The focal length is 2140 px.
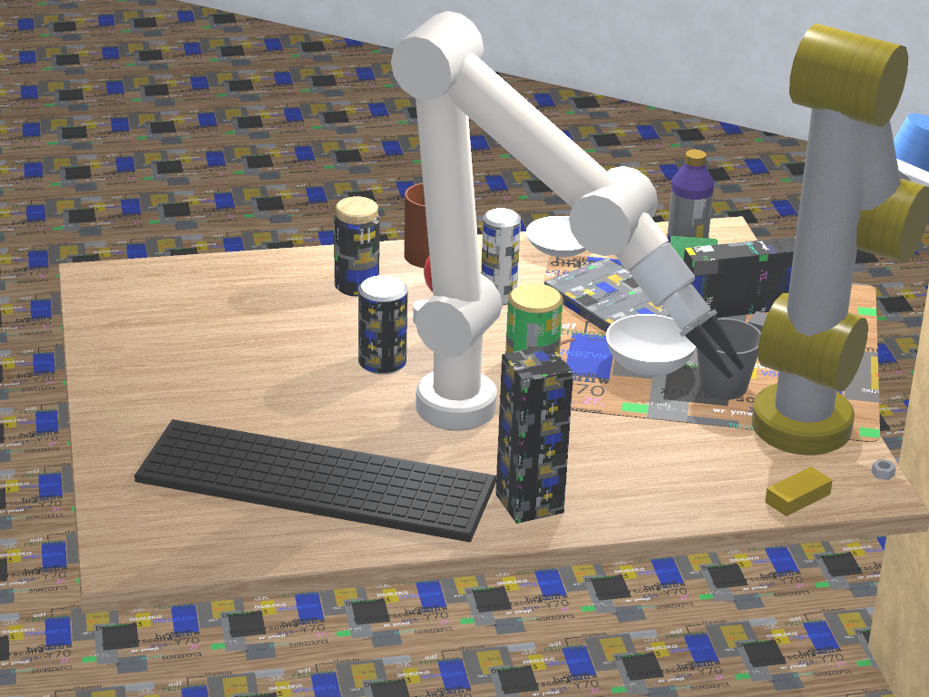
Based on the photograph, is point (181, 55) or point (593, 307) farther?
point (181, 55)

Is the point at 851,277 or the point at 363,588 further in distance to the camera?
the point at 363,588

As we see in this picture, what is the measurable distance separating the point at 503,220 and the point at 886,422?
1743 mm

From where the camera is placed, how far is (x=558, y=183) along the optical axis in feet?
8.53

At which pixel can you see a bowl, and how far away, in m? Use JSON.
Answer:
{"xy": [649, 344], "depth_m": 2.976}

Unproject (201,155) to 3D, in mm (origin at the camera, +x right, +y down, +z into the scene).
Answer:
(-668, -490, 5448)

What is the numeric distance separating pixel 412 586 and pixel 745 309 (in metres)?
1.17

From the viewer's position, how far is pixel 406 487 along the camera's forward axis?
2.66 m

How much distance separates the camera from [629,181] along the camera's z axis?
8.582 feet

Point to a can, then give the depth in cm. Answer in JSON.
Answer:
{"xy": [533, 318], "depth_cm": 285.6}

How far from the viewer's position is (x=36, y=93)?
572.4cm

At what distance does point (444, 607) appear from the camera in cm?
394.0

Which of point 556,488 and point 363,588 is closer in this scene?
point 556,488

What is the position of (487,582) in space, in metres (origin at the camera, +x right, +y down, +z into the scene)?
(0.043, 0.437, 4.007)

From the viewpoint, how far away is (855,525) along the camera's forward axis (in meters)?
2.66

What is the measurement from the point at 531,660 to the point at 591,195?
1444 mm

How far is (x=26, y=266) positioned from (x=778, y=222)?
1806 mm

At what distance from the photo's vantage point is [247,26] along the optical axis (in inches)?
241.67

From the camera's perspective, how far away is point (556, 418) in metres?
2.57
